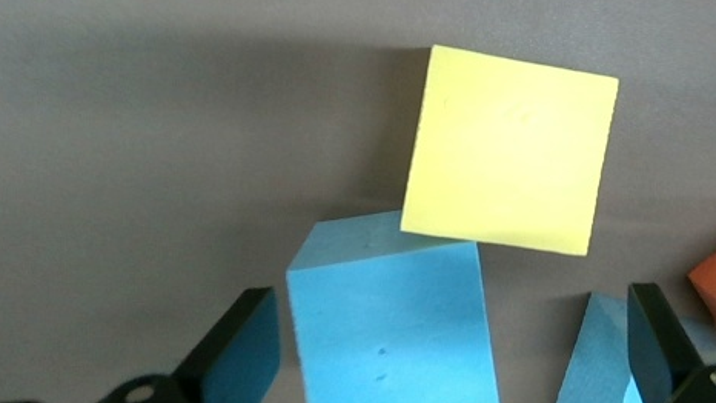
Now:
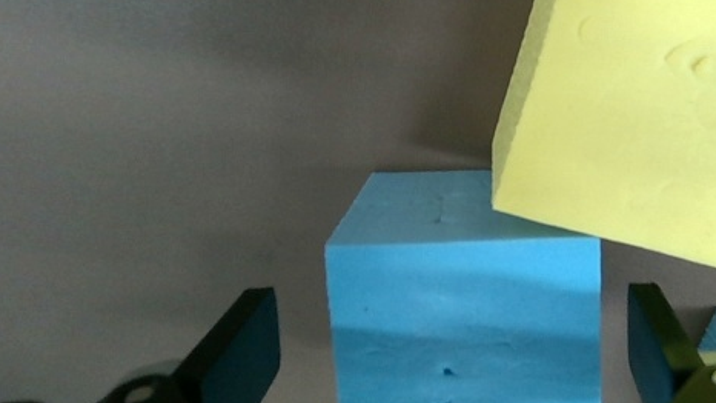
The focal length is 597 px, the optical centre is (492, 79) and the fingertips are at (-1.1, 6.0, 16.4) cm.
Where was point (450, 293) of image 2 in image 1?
[378, 293]
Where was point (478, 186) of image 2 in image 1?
[396, 221]
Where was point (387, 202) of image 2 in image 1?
[330, 240]
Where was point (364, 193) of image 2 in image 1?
[312, 235]
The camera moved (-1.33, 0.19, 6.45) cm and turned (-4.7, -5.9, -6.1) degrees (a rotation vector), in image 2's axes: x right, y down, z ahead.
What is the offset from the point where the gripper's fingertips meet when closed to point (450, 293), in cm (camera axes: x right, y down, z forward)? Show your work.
Match in image 1: (378, 293)
Lens distortion: small
Corrected for the turn = (378, 293) rotated by (4.7, 5.9, 6.1) degrees = (424, 227)
Shift in y = 227 - 293 = -66 px
Pixels from centre = 227 - 79 = 148 px
Depth = (focal length × move down - pixels from centre × move ahead) / shift = (597 × 0.19 - 148 × 6.45) / (-66) = (113.43 - 954.6) / (-66) = -841.17 / (-66) = 12.7 cm
Right of the camera = (x - centre x) × depth / focal length = (450 - 492) × 12.7 / 597 = -0.9 cm
Down from the camera = (y - centre y) × depth / focal length = (293 - 79) × 12.7 / 597 = 4.6 cm
Offset = (right, down, depth) - fingertips = (-0.9, 4.6, 12.7) - (-1.1, 6.0, 16.4) = (0.2, -1.4, -3.7) cm
If I closed now, would that point be between the fingertips? maybe
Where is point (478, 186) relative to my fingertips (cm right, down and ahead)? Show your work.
Match in image 1: (396, 221)
Lens distortion: small
Corrected for the turn = (396, 221) rotated by (4.7, 5.9, 6.1) degrees = (448, 161)
Shift in x = 448 - 478 = -30 px
Pixels from centre = 448 - 492 = -44 px
Depth = (focal length × move right - pixels from centre × move ahead) / shift = (597 × (-1.33) - (-44) × 6.45) / (-30) = (-794.01 - (-283.8)) / (-30) = -510.21 / (-30) = 17.0 cm
Right of the camera = (x - centre x) × depth / focal length = (478 - 492) × 17.0 / 597 = -0.4 cm
Down from the camera = (y - centre y) × depth / focal length = (186 - 79) × 17.0 / 597 = 3.0 cm
Offset = (right, down, depth) - fingertips = (-0.4, 3.0, 17.0) - (-1.1, 6.0, 16.4) = (0.7, -3.0, 0.6) cm
If I closed now, would that point be between the fingertips? no
